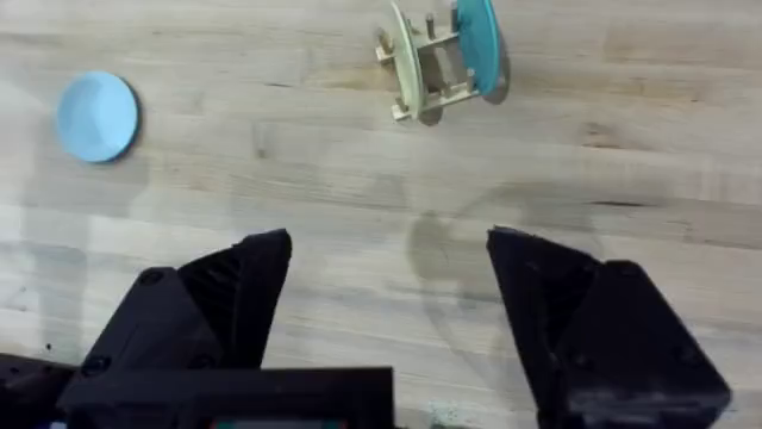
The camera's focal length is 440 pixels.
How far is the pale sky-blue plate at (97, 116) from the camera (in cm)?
56.2
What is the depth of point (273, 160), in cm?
52.2
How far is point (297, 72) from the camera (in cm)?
51.8
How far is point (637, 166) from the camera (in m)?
0.457
